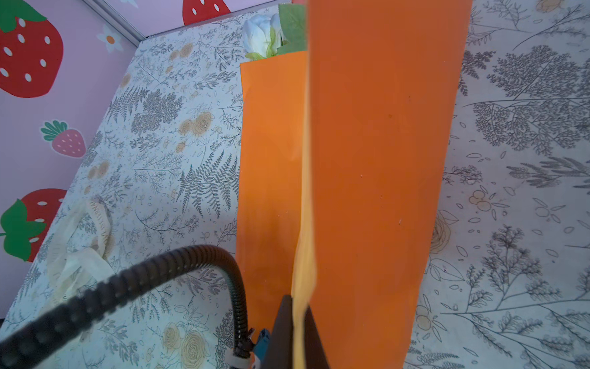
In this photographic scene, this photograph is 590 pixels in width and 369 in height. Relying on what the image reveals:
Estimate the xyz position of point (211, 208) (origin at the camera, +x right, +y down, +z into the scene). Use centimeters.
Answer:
(-12.0, 3.2, 32.4)

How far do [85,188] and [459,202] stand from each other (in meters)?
0.679

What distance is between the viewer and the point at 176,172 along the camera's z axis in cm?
38.2

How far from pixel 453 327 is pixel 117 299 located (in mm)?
226

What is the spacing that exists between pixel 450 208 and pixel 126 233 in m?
0.476

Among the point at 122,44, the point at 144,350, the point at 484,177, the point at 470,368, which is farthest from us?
the point at 122,44

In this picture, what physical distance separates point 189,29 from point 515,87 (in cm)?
61.0

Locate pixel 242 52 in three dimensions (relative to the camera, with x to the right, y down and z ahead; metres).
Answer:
(-0.098, -0.228, 0.409)

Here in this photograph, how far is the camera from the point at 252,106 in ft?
1.038

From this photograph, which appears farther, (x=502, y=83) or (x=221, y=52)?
(x=221, y=52)

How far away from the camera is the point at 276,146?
28.2 cm

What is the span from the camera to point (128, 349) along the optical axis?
12.25 inches

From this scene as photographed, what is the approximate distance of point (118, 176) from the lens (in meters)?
0.455

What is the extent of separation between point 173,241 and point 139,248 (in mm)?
76

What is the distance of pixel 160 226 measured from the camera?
14.08 inches

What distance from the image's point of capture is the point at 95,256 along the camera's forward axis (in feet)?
1.287

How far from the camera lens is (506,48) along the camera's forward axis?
227mm

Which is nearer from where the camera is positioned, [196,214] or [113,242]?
[196,214]

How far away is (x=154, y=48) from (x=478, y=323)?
0.771 m

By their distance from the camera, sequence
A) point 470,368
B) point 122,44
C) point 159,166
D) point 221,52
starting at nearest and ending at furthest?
point 470,368 → point 159,166 → point 221,52 → point 122,44

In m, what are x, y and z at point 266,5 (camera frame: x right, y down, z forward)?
(-0.055, -0.327, 0.432)

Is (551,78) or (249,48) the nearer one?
(551,78)

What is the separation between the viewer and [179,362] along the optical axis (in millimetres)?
272
